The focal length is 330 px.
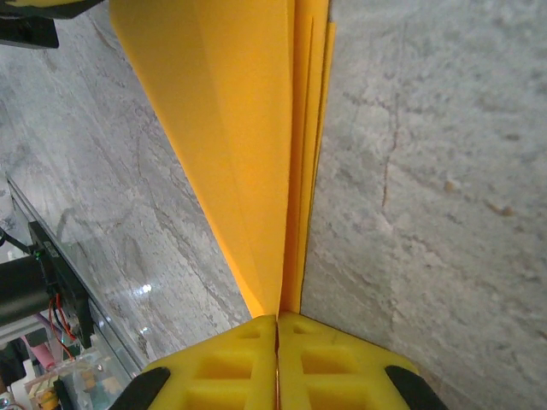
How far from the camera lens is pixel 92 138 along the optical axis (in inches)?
7.14

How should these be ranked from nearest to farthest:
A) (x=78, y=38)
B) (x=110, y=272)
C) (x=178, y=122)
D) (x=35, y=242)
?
(x=178, y=122), (x=78, y=38), (x=110, y=272), (x=35, y=242)

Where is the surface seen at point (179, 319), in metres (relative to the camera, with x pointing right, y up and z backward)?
(-0.043, -0.052, -0.152)

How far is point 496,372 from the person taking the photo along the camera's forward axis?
56mm

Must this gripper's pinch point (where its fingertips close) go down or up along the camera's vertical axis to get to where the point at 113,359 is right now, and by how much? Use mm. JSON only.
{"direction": "down", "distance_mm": 97}

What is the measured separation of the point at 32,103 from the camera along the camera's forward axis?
275 millimetres

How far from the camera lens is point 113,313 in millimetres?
244

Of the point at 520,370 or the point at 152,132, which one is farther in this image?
the point at 152,132

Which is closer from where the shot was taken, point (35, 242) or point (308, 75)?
point (308, 75)

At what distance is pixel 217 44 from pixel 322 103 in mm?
36

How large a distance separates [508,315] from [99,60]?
171 millimetres

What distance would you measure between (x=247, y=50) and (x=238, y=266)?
6.0cm

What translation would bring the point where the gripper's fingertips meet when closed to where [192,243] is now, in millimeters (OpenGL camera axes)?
(-31, 21, -31)

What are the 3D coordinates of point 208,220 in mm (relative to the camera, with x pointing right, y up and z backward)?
(-22, -5, -111)

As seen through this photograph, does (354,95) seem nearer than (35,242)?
Yes

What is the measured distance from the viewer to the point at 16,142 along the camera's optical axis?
1.285 ft

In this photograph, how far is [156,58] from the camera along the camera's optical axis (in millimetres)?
109

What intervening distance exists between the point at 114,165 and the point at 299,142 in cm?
12.5

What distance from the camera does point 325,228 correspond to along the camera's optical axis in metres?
0.076

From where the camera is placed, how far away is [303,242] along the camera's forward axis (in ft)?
0.266

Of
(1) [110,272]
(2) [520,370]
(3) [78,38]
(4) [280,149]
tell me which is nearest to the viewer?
(2) [520,370]

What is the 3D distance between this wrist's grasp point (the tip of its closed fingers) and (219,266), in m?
0.032

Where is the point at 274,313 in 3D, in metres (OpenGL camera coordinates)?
(0.000, -0.030, -0.091)

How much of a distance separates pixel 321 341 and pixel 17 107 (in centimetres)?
39.2

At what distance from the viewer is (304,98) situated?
70 mm

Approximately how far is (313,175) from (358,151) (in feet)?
0.041

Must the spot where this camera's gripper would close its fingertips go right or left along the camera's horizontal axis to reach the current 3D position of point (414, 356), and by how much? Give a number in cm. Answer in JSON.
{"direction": "right", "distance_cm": 2.7}
